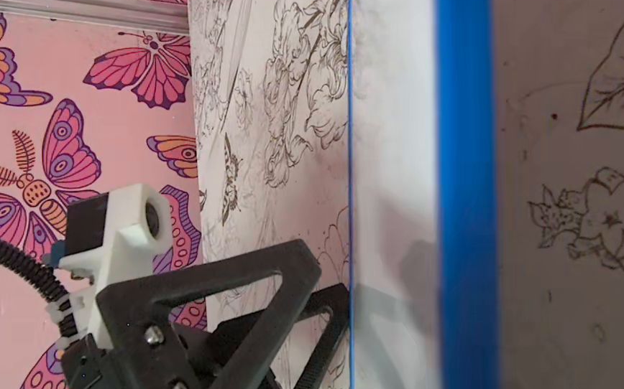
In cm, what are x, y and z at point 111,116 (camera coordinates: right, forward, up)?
(-28.6, 67.2, 10.6)

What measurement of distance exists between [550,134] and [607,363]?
6.4cm

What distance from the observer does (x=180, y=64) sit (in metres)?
0.738

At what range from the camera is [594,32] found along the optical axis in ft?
0.461

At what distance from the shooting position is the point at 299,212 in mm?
336

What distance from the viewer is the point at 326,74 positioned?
0.296 meters

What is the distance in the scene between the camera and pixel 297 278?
18.4 centimetres

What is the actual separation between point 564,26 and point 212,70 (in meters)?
0.459

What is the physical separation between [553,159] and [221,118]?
0.413m

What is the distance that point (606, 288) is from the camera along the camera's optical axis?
0.468 feet

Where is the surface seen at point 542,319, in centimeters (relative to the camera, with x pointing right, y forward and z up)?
(7.4, 16.2, -3.6)

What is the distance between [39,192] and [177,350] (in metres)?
0.534

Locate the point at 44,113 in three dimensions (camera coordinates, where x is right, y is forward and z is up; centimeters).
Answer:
(-36.1, 63.7, 10.4)

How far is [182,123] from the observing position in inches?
28.14

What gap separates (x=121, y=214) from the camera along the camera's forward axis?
245mm

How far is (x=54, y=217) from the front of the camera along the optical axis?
61.3cm
